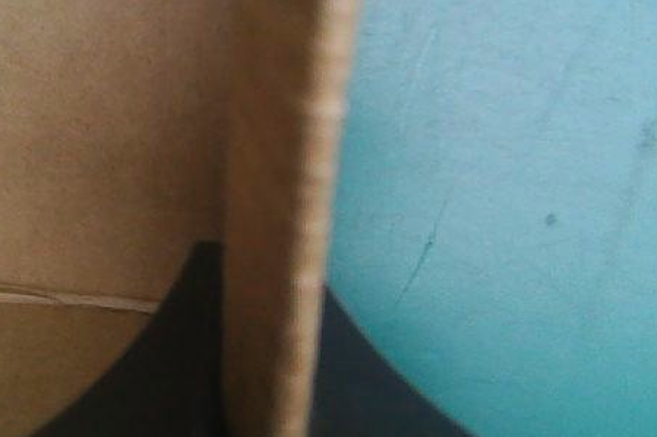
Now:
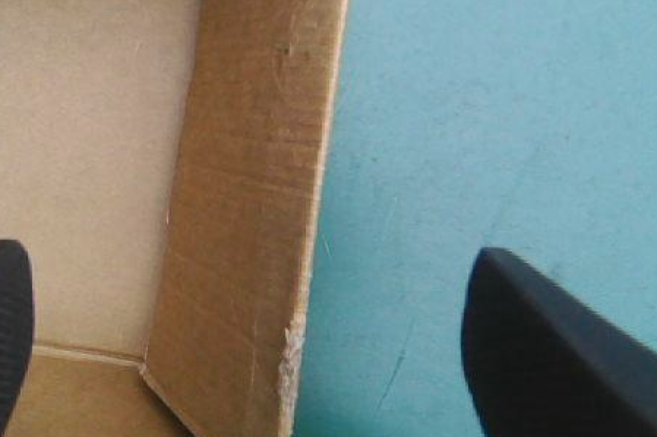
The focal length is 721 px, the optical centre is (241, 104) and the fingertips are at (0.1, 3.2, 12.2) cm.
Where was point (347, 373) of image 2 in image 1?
[357, 262]
